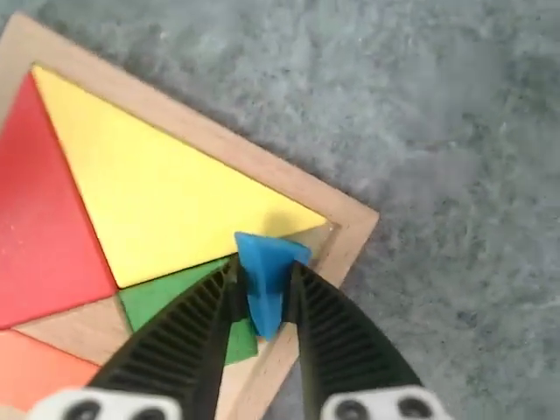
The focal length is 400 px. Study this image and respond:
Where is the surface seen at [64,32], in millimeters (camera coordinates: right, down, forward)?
(-63, -51, 118)

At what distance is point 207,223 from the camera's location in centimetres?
12.4

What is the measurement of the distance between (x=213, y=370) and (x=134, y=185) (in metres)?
0.060

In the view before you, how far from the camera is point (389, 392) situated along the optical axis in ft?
0.249

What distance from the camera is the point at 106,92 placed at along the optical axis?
0.116 metres

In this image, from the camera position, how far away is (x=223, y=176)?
12.1 centimetres

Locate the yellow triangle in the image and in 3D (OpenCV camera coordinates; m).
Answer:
(167, 187), at (-0.033, -0.005, 0.121)

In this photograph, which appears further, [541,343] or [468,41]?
[541,343]

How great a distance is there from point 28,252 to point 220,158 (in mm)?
66

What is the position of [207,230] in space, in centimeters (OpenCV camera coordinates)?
(-2.1, 0.8, 12.4)

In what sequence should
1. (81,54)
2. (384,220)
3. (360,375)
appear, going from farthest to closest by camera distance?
1. (384,220)
2. (81,54)
3. (360,375)

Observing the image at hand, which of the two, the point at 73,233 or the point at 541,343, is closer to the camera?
the point at 73,233

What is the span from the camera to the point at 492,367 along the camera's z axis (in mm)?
148

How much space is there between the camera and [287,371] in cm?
13.4

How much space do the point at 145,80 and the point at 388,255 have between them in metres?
0.097

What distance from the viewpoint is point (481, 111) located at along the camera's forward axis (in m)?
0.129

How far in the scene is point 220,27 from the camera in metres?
0.120

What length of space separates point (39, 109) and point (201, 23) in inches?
2.12
